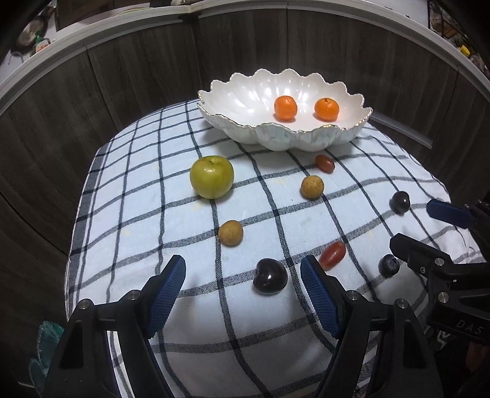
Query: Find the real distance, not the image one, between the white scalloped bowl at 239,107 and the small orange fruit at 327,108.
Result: 6.6 in
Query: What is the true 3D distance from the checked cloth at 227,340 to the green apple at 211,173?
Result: 6.0 in
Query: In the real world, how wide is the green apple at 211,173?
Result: 1.8 in
